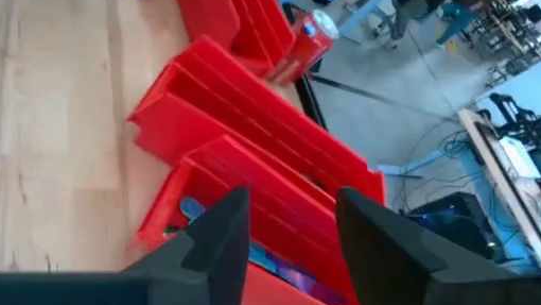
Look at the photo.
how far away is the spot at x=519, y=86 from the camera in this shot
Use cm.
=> 374.1 centimetres
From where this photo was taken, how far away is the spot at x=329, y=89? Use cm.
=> 275.1 centimetres
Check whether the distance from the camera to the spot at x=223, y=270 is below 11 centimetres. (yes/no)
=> Yes
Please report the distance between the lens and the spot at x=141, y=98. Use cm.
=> 38.9 centimetres
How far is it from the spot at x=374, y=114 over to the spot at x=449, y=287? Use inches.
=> 123.7 inches
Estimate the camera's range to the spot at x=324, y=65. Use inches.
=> 113.2 inches
